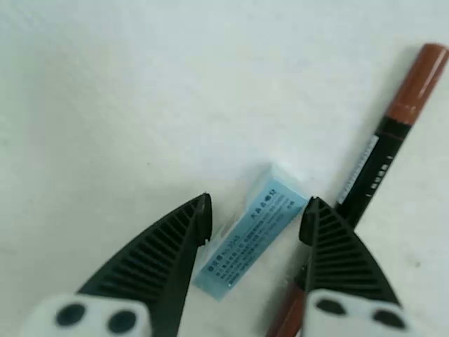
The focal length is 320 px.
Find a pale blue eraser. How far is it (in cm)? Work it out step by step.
Pixel: (245, 239)
Edge pixels: (198, 286), (293, 179)
Size in the image = √((293 − 198)² + (286 − 179)²) = 143 px
True size ≈ 6.5 cm
Distance from the camera = focal length × true size / size in the image = 320 × 6.5 / 143 = 14.5 cm
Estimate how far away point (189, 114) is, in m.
0.137
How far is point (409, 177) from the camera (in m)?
0.129
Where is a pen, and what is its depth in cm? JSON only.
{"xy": [393, 133], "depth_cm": 11.6}
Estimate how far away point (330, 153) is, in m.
0.132
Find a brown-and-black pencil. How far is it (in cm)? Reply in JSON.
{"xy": [379, 155], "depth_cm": 12.0}
